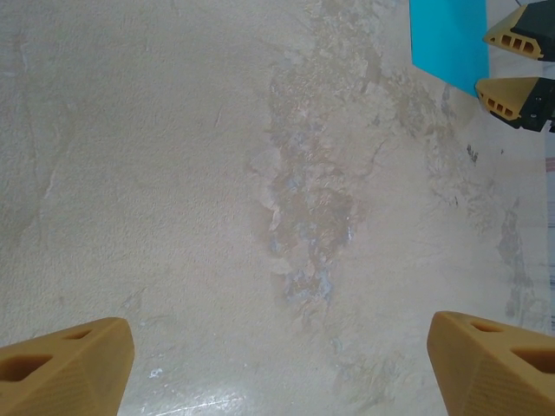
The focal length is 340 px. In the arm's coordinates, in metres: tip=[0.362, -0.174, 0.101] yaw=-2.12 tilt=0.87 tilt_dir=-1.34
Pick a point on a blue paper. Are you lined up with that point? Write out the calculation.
Blue paper: pixel (447, 28)
Where the gripper would land, going straight down: (160, 293)
Offset right in the picture ≈ 0.298 m
Offset up in the picture ≈ 0.258 m
Picture right, in the arm's axes = (cos(yaw), sin(yaw)) = (cos(-2.12), sin(-2.12)) = (-0.522, -0.853)
Picture up, in the arm's axes = (-sin(yaw), cos(yaw)) = (0.853, -0.522)
Move = offset right · picture right + offset up · picture up = 0.298 · (-0.522, -0.853) + 0.258 · (0.853, -0.522) = (0.065, -0.389) m
Target = tip + move = (0.362, -0.174) + (0.065, -0.389) = (0.427, -0.563) m
Distance to move = √(0.065² + (-0.389)²) = 0.394 m
Lined up (within 0.02 m)? 0.394 ≥ 0.02, so no
